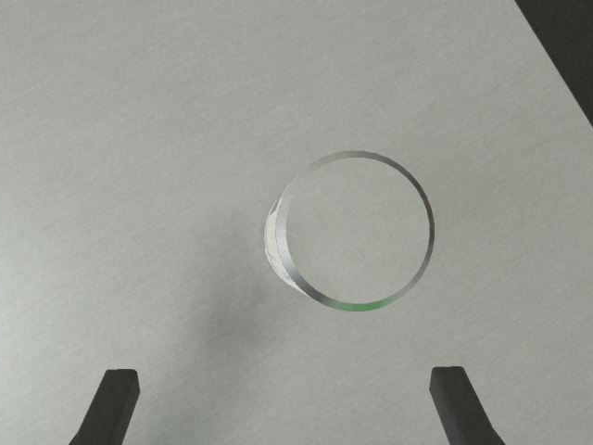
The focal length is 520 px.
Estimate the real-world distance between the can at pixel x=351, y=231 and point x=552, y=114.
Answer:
21.8 cm.
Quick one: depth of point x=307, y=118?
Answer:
34.8 cm.
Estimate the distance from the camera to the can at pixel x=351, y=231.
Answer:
23.5 cm.
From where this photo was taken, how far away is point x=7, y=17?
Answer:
32.8 cm.
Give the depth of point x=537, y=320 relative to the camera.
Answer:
35.9 cm.
